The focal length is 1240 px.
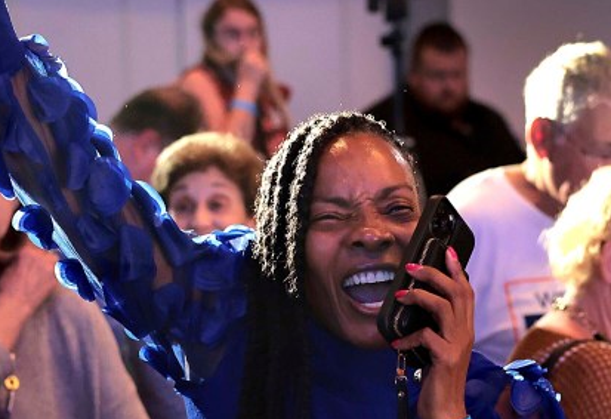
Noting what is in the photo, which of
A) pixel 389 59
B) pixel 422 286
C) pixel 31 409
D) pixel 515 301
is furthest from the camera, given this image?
pixel 389 59

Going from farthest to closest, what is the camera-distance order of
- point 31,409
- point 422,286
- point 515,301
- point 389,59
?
point 389,59
point 515,301
point 31,409
point 422,286

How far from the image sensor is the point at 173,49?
17.5ft

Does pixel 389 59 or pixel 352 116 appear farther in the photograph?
pixel 389 59

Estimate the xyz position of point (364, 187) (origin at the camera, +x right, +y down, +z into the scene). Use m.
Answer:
(0.06, -0.02, 1.29)

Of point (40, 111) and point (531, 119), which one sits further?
point (531, 119)

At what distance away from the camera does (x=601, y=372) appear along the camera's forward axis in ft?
5.33

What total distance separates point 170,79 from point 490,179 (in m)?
3.04

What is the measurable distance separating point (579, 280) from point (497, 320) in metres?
0.40

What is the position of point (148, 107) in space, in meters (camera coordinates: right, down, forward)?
(-0.38, -0.25, 3.07)

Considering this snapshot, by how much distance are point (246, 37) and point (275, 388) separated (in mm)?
2631

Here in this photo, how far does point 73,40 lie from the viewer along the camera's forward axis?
17.2 ft

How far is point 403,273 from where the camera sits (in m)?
1.17

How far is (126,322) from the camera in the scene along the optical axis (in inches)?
52.0

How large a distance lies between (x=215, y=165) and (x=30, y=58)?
1183 mm

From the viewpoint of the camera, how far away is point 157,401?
7.38 feet

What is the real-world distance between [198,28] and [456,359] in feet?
14.2

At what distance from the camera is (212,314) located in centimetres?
132

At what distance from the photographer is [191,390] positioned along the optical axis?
4.32 feet

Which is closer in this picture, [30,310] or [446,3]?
[30,310]

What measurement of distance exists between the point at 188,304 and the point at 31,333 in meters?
0.74

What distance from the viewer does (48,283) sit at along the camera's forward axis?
78.6 inches

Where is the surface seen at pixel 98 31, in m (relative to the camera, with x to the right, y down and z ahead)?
(-0.86, -0.74, 5.27)
